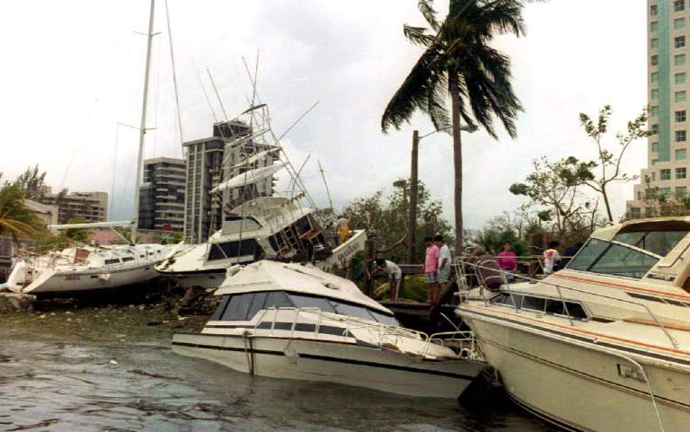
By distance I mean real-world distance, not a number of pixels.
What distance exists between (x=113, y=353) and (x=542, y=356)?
1073 cm

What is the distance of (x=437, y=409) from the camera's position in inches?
368

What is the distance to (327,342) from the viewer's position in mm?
10342

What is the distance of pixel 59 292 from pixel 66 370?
15.2 meters

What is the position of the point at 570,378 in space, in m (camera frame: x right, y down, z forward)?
(2.93, 2.11, 7.81)

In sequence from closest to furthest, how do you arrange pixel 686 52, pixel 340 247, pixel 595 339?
1. pixel 595 339
2. pixel 340 247
3. pixel 686 52

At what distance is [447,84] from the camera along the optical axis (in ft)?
68.8

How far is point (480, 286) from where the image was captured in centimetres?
1098

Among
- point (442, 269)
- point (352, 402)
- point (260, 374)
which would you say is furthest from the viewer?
point (442, 269)

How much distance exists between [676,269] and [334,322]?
5.70 metres

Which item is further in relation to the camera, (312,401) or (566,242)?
(566,242)

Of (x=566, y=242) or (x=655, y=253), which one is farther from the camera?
(x=566, y=242)

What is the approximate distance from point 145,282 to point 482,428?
78.9 ft

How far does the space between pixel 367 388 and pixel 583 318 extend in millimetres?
3656

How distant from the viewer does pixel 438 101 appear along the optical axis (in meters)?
21.7

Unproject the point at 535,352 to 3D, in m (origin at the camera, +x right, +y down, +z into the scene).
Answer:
(2.71, 1.95, 8.57)

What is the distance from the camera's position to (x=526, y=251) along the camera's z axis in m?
23.7

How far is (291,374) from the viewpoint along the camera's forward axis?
10.8 meters

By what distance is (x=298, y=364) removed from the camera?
35.0 ft

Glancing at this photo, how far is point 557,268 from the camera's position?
41.4 ft

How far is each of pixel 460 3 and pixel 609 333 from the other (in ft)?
51.5

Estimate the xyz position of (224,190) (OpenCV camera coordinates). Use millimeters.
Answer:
(-5491, -1142, 27313)

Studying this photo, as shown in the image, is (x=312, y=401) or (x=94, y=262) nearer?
(x=312, y=401)
